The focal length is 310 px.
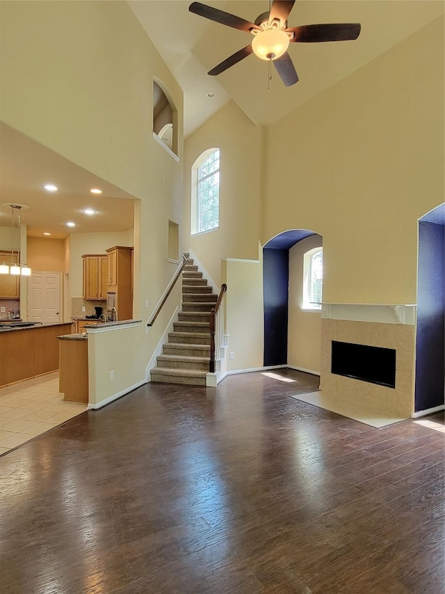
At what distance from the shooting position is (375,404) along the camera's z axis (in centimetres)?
446

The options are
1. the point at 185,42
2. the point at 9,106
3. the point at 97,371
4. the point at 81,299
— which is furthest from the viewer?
the point at 81,299

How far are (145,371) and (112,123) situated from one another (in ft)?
12.8

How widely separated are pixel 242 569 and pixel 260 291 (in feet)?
17.0

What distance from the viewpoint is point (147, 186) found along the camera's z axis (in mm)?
5379

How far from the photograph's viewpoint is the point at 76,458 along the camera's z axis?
2959 millimetres

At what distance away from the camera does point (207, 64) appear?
19.1 feet

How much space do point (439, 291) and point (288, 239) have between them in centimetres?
291

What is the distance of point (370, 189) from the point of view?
4.51 meters

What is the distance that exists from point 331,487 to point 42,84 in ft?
15.0

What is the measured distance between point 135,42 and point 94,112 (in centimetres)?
187

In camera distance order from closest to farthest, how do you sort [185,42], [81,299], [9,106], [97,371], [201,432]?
[9,106] → [201,432] → [97,371] → [185,42] → [81,299]

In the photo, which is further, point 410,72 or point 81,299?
point 81,299

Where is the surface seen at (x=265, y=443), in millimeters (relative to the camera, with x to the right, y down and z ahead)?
(459, 1544, 3318)

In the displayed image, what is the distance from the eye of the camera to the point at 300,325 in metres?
6.77

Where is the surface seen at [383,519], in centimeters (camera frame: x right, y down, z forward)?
(112, 154, 218)

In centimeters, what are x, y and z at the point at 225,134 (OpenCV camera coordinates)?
(8, -395, 766)

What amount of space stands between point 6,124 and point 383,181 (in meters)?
4.42

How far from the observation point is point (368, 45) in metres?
4.30

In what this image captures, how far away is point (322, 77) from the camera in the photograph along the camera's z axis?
5.01m

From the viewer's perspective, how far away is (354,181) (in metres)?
4.73

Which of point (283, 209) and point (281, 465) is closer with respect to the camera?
point (281, 465)

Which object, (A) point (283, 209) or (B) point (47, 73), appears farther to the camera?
(A) point (283, 209)
